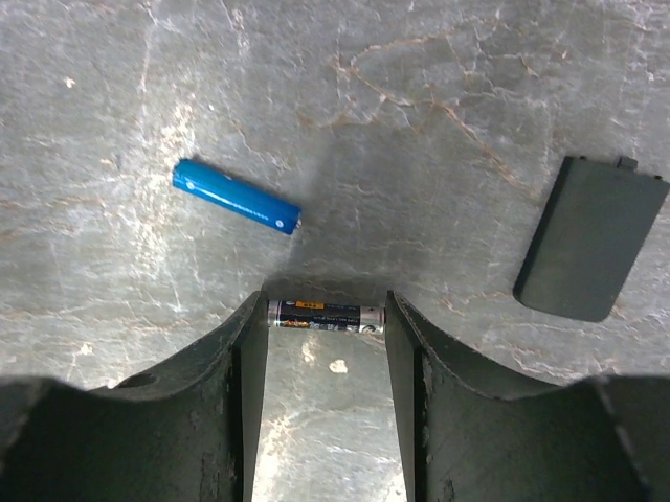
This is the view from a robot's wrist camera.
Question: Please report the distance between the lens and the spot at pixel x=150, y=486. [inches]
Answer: The spot at pixel x=150, y=486 sits about 2.2 inches away.

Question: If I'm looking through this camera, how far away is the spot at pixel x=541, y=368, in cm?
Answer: I'd estimate 16.6 centimetres.

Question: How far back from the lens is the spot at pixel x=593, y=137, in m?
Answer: Maybe 0.140 metres.

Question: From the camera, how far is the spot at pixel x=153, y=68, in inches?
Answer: I'd say 5.1 inches.

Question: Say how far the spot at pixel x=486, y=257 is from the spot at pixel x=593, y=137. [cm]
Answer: Straight line: 5.4 centimetres.

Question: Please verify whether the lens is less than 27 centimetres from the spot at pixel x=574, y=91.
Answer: Yes

